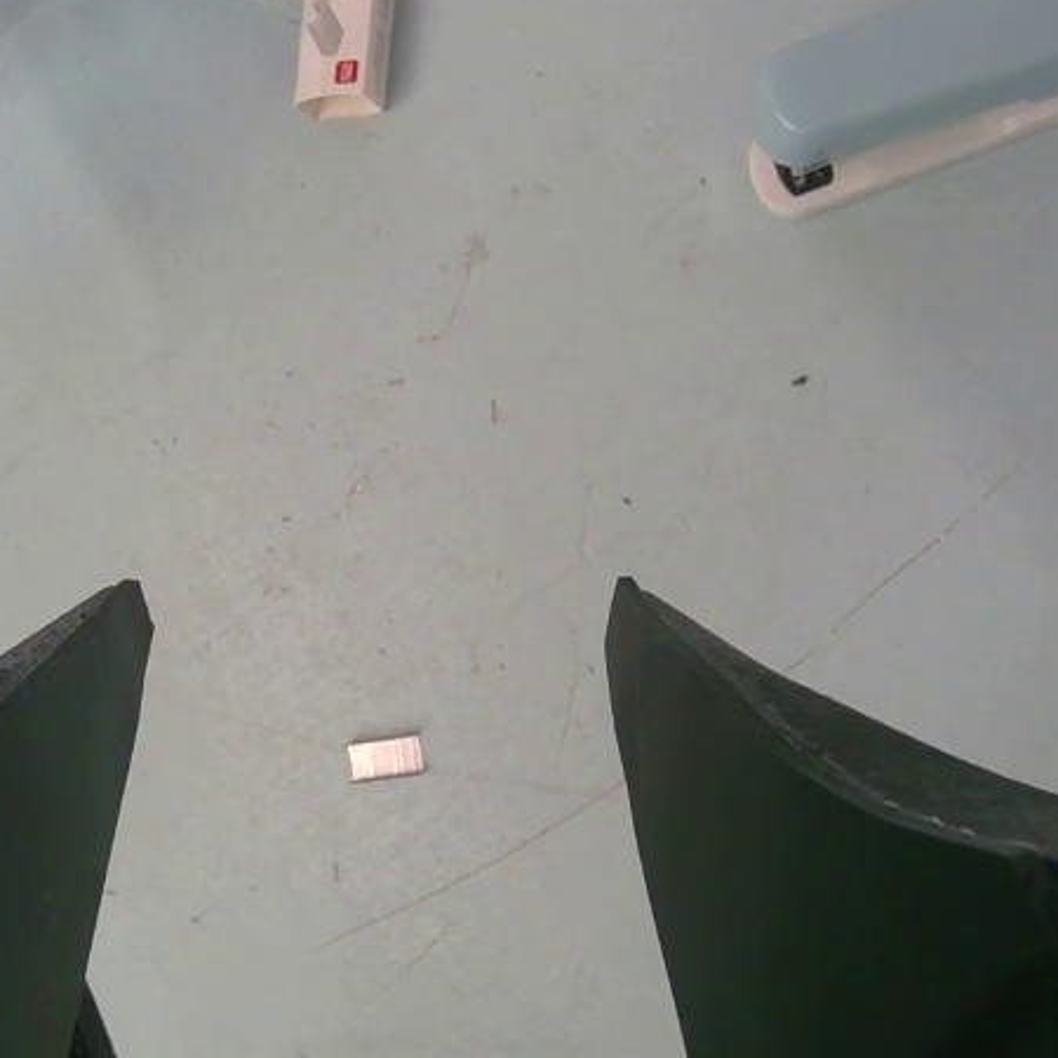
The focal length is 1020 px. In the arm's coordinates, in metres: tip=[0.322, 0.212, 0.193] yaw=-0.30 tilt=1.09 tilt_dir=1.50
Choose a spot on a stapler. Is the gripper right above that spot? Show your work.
Stapler: at (1002, 57)
Going straight down, the gripper lands at: (606, 630)
Gap right in the image ≈ 0.111 m
Gap up in the image ≈ 0.139 m
Image right, in the arm's axes = (cos(yaw), sin(yaw)) = (cos(-0.30), sin(-0.30)) = (0.955, -0.296)
Image up, in the arm's axes = (-sin(yaw), cos(yaw)) = (0.296, 0.955)
Move = gap right × image right + gap up × image up = 0.111 × (0.955, -0.296) + 0.139 × (0.296, 0.955) = (0.147, 0.100) m
New position = tip + move = (0.322, 0.212) + (0.147, 0.100) = (0.469, 0.312) m
Distance to move = √(0.147² + 0.100²) = 0.178 m
Lined up (within 0.02 m)? 0.178 ≥ 0.02, so no
